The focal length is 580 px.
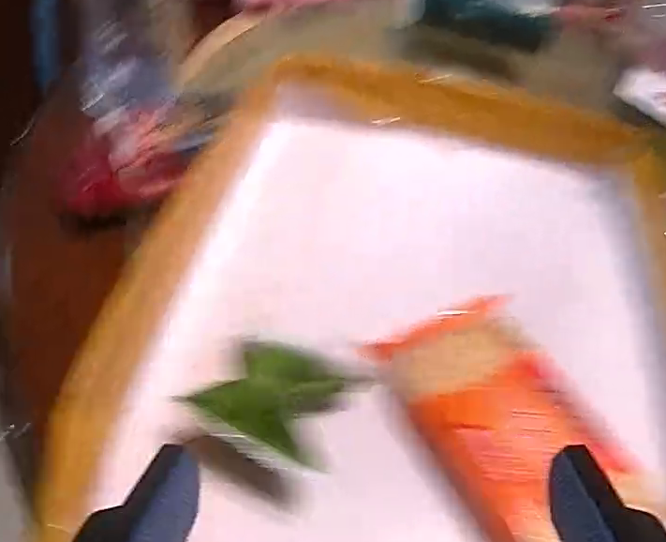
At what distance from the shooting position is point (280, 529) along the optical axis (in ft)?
0.578

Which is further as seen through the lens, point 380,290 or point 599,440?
point 380,290

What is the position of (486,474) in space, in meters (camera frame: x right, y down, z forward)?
(0.050, 0.066, 0.175)

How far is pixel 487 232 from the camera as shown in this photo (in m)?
0.299

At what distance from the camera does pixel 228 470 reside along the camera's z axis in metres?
0.189

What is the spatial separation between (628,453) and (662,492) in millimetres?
23

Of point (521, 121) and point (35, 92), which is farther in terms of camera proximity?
point (35, 92)

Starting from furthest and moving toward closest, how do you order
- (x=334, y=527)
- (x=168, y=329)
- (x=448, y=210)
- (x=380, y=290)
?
(x=448, y=210), (x=380, y=290), (x=168, y=329), (x=334, y=527)

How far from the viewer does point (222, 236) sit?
27.1 centimetres

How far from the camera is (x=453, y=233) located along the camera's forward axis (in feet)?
0.969

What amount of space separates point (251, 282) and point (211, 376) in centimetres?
5.3

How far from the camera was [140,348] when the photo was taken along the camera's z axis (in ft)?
0.682

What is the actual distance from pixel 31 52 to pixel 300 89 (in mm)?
1016

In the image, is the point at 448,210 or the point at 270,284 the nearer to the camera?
the point at 270,284

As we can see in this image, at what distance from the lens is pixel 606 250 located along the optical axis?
0.296 m

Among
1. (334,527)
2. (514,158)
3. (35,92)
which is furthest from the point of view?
(35,92)

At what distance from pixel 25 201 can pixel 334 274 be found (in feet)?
0.702

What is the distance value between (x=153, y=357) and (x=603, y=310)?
0.687 ft

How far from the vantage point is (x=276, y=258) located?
0.267 meters

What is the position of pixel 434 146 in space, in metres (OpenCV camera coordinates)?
(0.063, -0.079, 0.354)

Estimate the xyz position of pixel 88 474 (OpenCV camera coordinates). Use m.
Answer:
(-0.075, 0.060, 0.156)

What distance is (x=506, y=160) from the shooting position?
0.348 metres

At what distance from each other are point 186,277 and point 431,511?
0.458 ft
